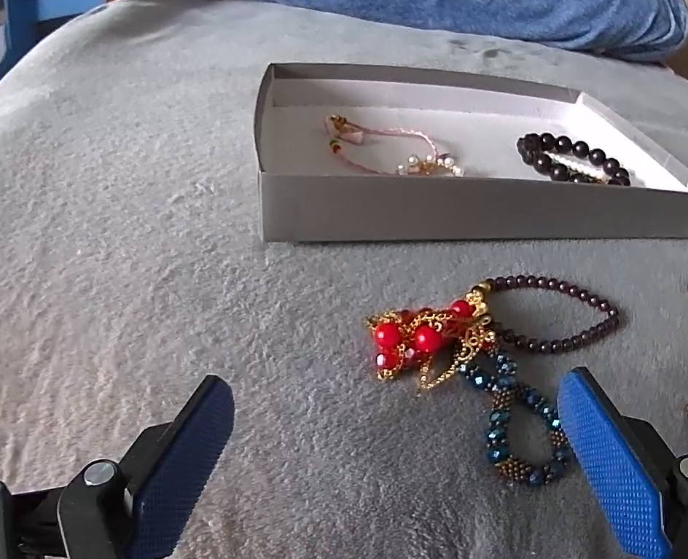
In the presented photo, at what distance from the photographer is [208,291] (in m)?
0.18

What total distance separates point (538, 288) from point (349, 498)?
0.13 metres

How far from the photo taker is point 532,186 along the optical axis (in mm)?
196

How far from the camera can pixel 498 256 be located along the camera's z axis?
21.3 centimetres

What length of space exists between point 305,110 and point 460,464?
28.6 cm

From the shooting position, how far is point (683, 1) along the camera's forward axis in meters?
0.72

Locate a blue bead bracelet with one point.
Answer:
(520, 424)

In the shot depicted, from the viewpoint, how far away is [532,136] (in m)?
0.30

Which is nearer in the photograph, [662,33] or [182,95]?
[182,95]

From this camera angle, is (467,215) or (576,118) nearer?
(467,215)

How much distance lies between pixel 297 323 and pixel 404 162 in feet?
0.49

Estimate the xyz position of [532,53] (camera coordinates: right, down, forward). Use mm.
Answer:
(322, -396, 664)

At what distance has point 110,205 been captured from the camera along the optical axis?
221 mm

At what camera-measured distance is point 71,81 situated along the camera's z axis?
1.179 feet

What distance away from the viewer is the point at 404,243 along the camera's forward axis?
8.49 inches

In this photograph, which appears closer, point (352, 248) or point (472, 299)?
point (472, 299)

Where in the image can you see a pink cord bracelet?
(391, 146)

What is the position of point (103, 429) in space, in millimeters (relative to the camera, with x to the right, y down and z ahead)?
(-82, 51, 130)

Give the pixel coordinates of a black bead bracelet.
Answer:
(571, 159)

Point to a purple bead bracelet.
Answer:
(556, 314)

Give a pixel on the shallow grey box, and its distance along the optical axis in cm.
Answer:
[469, 213], 20.3 cm

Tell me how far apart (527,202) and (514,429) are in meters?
0.11
